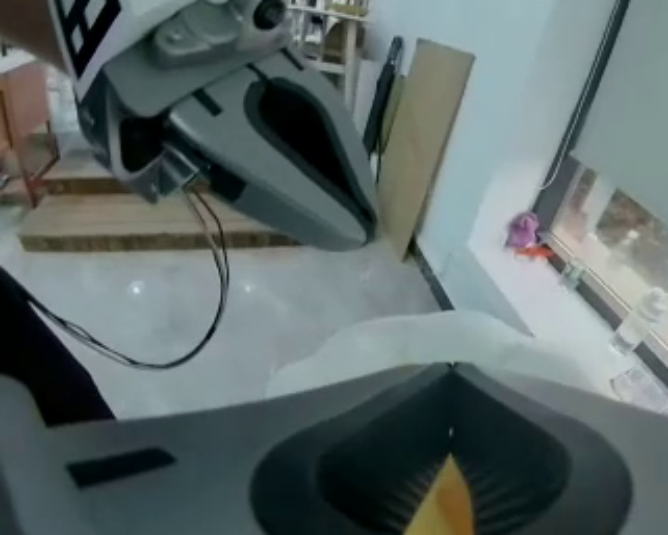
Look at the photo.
Checking point (298, 384) against point (188, 282), the farther from the camera turns out to be point (188, 282).
distance from point (294, 59) to point (188, 282) is roughly 144.0 centimeters
The image puts point (625, 240) at a depth of 80.0 centimeters.
Comparing how far point (623, 300) and point (367, 292) are from the camera, the nearer is point (623, 300).
From where the picture was taken, point (294, 59) is about 16.1 centimeters away.
The camera is separated from point (612, 286) by 78.7 centimeters.
From point (612, 286) to point (623, 300) it is 7.1 centimeters.
